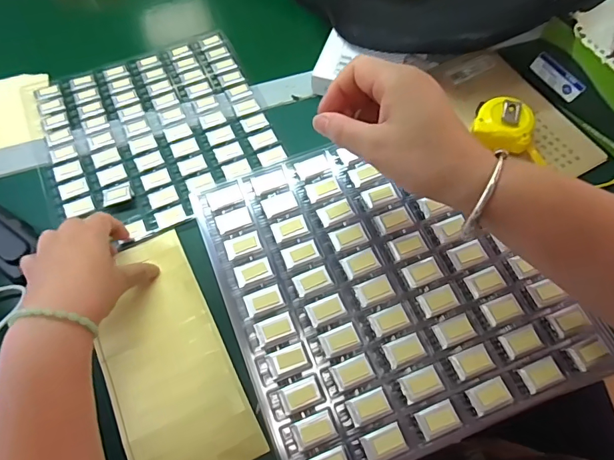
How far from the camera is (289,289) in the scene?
34.5 cm

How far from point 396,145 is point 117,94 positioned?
395mm

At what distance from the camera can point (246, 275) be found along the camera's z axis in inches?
13.85

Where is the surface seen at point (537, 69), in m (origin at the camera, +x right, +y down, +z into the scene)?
(0.268, -0.185, 0.518)

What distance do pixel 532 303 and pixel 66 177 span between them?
1.568 ft

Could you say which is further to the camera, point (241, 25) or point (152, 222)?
point (241, 25)

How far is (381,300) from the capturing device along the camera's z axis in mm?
341

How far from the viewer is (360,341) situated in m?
0.326

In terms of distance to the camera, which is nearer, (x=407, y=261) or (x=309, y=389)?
(x=309, y=389)

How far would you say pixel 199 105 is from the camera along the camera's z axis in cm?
51.8

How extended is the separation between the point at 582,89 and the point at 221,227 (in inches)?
16.45

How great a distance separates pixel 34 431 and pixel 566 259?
1.189 feet

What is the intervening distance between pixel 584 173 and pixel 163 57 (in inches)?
20.40

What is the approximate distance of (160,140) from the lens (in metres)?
0.495

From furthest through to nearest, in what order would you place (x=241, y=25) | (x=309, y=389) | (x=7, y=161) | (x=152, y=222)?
(x=241, y=25) > (x=7, y=161) > (x=152, y=222) > (x=309, y=389)

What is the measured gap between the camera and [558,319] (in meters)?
0.332

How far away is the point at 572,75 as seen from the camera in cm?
48.6

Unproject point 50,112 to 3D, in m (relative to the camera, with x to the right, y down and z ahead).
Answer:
(-0.307, -0.140, 0.516)

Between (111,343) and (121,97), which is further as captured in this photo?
(121,97)

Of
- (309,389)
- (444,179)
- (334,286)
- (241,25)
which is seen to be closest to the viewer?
(444,179)

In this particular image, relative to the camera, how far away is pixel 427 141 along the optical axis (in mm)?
275

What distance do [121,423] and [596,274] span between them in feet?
1.260

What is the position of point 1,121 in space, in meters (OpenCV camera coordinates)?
(-0.383, -0.135, 0.537)
